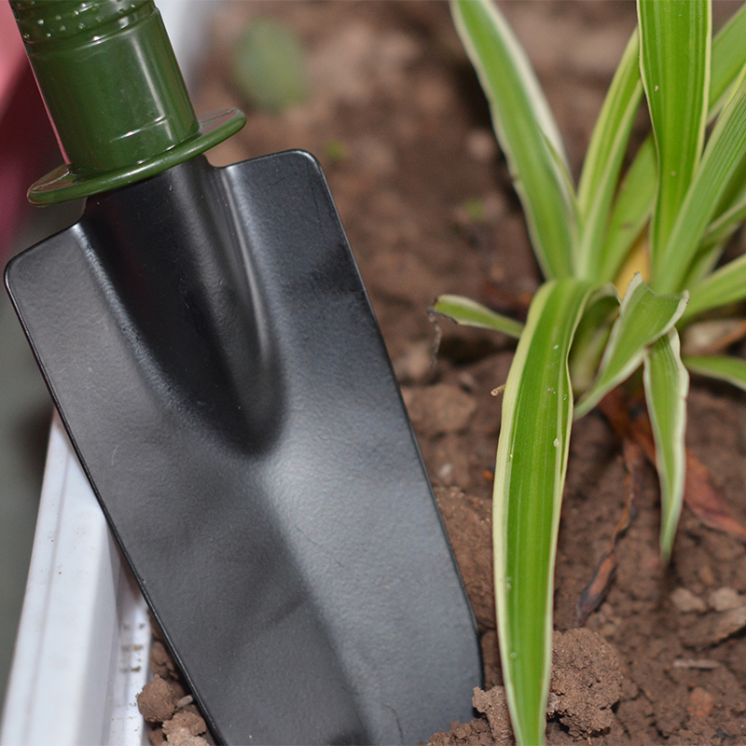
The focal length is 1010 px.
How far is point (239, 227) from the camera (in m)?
0.260
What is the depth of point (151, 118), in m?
0.230
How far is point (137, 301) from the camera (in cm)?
24.8
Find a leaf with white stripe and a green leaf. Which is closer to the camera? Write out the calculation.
Leaf with white stripe: pixel (669, 428), depth ≈ 22.4 cm
Green leaf: pixel (607, 160), depth ≈ 26.9 cm
Compare the depths: 22.4 < 26.9
Answer: leaf with white stripe
